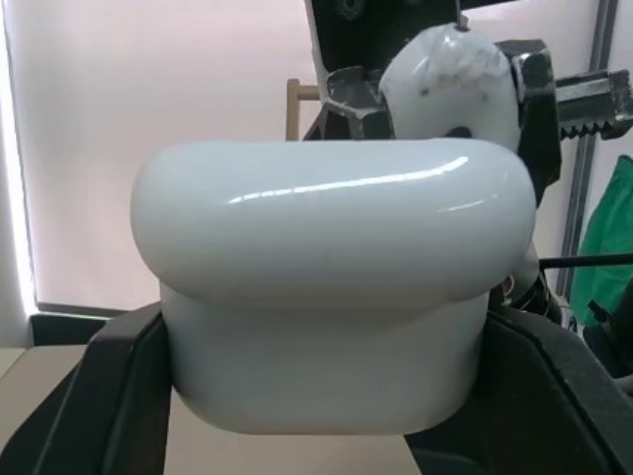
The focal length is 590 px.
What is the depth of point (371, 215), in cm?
7.1
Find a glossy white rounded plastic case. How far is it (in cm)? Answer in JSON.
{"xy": [327, 271], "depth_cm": 7.3}
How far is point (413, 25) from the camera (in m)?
0.156
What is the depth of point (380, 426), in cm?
9.3
